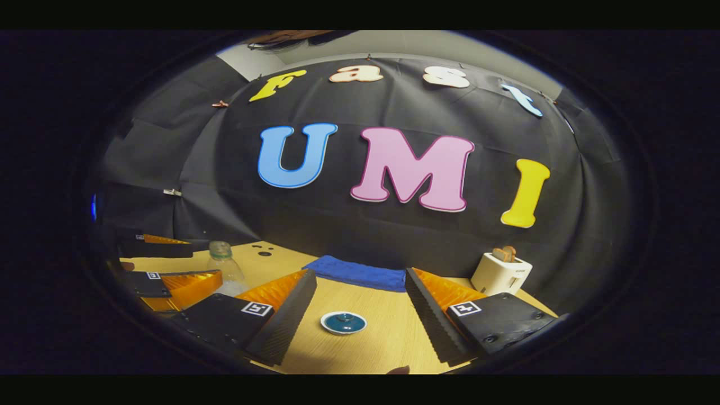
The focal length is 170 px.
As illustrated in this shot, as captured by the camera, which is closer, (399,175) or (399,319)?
(399,319)

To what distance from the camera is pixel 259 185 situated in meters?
0.614

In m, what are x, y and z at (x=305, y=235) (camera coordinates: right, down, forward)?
(-0.205, 0.082, 0.613)

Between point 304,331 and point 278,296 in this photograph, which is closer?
point 278,296

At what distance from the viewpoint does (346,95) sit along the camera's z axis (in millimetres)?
456

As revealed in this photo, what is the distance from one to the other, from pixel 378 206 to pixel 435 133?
33.3 cm

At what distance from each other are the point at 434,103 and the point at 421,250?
23.17 inches

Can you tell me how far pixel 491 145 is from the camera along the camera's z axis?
1.294 ft

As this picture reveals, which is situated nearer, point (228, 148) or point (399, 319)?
point (399, 319)

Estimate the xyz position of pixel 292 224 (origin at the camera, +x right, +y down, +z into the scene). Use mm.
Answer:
(-260, 37, 613)

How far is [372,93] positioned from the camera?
0.439 m

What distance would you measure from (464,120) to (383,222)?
516mm

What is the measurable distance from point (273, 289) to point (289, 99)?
0.780 m

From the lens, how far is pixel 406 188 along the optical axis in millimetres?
496

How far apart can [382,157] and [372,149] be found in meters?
0.043

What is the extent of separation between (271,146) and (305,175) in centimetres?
22.0

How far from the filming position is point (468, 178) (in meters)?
0.448

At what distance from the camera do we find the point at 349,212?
552mm

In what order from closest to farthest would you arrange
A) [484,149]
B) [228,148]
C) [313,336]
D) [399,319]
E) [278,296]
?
[278,296]
[313,336]
[399,319]
[484,149]
[228,148]

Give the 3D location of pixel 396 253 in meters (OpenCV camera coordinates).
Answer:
(0.123, 0.145, 0.556)

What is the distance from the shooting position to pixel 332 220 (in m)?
0.572

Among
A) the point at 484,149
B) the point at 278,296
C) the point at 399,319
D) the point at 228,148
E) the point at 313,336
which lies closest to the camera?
the point at 278,296

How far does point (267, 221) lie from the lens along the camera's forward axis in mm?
641
